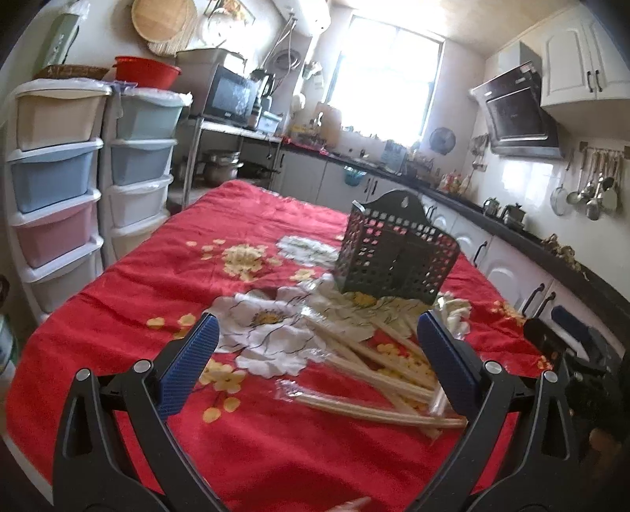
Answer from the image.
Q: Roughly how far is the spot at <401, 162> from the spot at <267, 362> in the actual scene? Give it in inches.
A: 97.7 inches or so.
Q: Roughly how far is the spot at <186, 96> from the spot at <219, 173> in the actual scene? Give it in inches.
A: 23.0 inches or so.
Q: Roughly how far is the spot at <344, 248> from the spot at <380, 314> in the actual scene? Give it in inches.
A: 4.5 inches or so.
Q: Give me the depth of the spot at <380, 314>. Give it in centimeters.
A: Its depth is about 30.4 centimeters.
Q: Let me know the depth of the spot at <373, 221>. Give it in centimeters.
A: About 37.4 centimeters.
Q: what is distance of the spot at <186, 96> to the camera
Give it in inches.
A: The depth is 26.3 inches.
